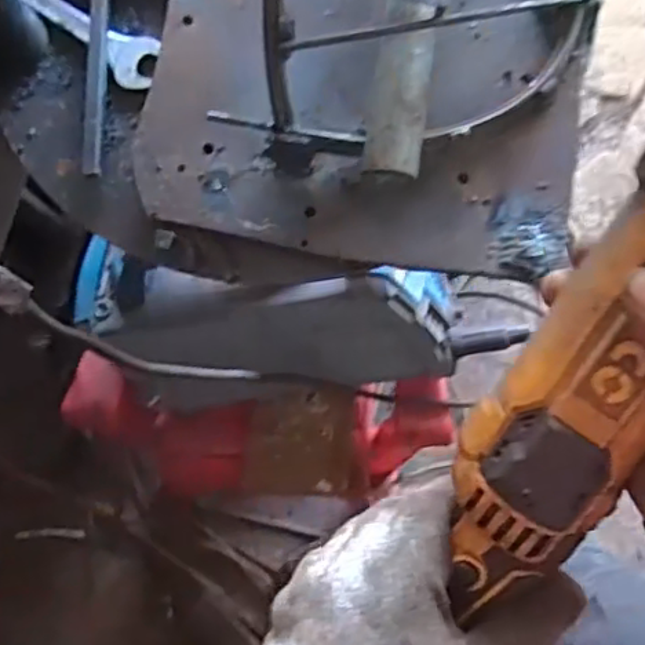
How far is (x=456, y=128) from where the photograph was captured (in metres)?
0.462

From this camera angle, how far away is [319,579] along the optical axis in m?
0.332

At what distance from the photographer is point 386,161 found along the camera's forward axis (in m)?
0.439

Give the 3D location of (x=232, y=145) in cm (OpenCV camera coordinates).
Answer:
(-5.7, -11.4, 50.3)

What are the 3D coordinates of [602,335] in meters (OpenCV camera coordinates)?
(0.102, 0.005, 0.278)

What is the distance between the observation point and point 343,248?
1.585 feet

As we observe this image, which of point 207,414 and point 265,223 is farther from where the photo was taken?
point 207,414

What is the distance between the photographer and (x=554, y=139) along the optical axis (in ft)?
1.555

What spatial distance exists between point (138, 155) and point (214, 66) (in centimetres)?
7.8

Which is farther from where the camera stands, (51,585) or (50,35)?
(51,585)

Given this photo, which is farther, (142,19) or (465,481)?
(142,19)

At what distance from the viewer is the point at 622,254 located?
276 millimetres

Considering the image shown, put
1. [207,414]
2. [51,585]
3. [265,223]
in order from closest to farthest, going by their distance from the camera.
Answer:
[265,223] → [207,414] → [51,585]

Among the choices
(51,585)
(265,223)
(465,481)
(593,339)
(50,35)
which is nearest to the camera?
(593,339)

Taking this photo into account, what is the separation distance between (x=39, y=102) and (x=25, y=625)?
3.214ft

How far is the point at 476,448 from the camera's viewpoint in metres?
0.319

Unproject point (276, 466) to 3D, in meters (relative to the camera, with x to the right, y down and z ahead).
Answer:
(-0.060, 0.191, 1.072)

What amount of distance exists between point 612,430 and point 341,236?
0.785 ft

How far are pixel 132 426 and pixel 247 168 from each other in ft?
2.042

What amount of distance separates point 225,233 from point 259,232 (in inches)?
0.91

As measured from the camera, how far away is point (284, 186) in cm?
48.8

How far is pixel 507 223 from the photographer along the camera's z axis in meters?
0.467

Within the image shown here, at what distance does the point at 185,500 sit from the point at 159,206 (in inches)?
32.23
